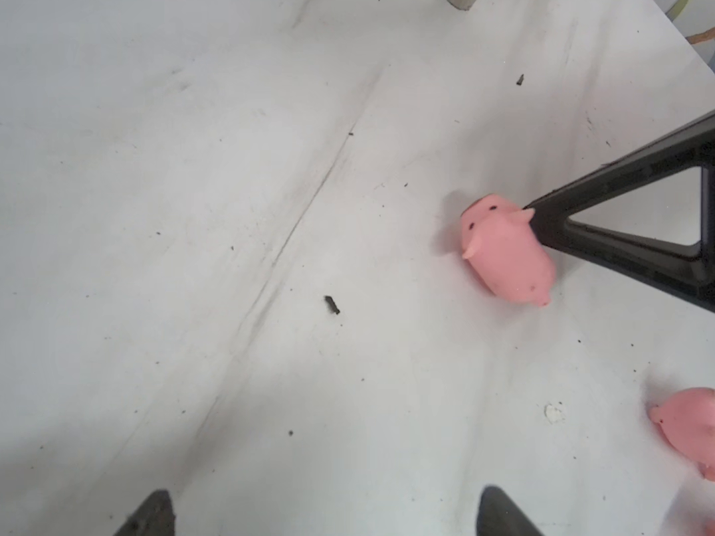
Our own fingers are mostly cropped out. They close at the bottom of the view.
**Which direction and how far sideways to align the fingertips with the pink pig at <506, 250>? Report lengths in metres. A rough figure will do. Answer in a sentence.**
The horizontal offset in the image from the tool tip to the pink pig at <506, 250> is 0.08 metres right.

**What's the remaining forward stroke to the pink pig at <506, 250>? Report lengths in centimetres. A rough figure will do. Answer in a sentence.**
The approach depth from the fingertips to the pink pig at <506, 250> is about 11 centimetres.

